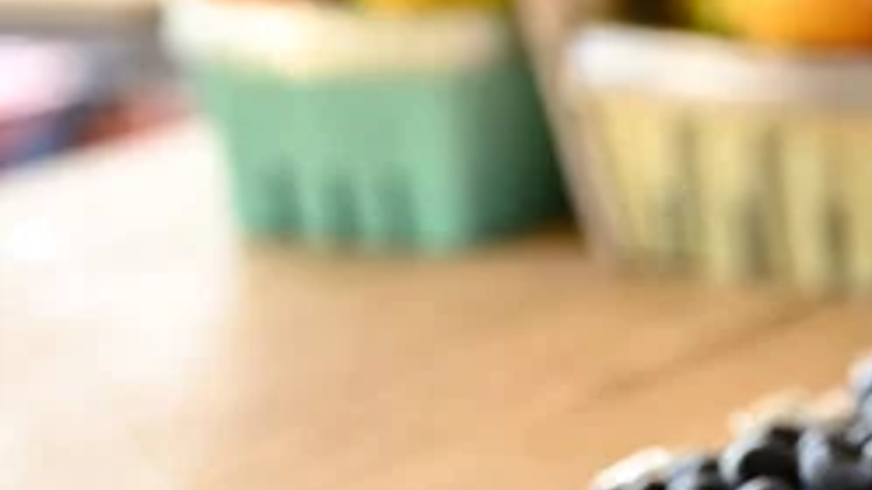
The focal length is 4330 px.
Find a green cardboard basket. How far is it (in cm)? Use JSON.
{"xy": [369, 120], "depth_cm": 137.7}
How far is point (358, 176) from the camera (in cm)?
138.6
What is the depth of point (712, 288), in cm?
135.7
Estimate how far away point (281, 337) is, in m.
1.29
